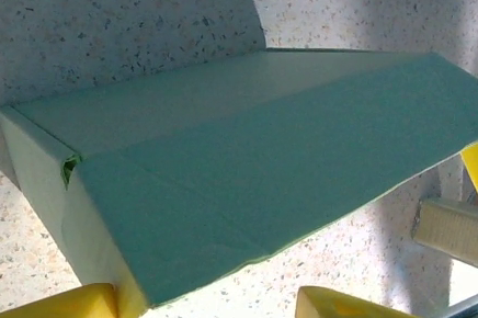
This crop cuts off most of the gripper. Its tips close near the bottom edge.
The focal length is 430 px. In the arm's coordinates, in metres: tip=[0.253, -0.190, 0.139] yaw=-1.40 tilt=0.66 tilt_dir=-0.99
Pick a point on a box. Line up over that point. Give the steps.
Box: at (254, 151)
Spot straight below the gripper: (47, 174)
Gap right in the picture ≈ 0.024 m
Gap up in the picture ≈ 0.029 m
Picture right, in the arm's axes = (cos(yaw), sin(yaw)) = (cos(-1.40), sin(-1.40)) = (0.170, -0.985)
Picture up, in the arm's axes = (-sin(yaw), cos(yaw)) = (0.985, 0.170)
Move = gap right × picture right + gap up × picture up = 0.024 × (0.170, -0.985) + 0.029 × (0.985, 0.170) = (0.033, -0.019) m
New position = tip + move = (0.253, -0.190) + (0.033, -0.019) = (0.286, -0.209) m
Length of the move = √(0.033² + (-0.019)²) = 0.038 m
Already lined up (within 0.02 m)? 0.038 ≥ 0.02, so no
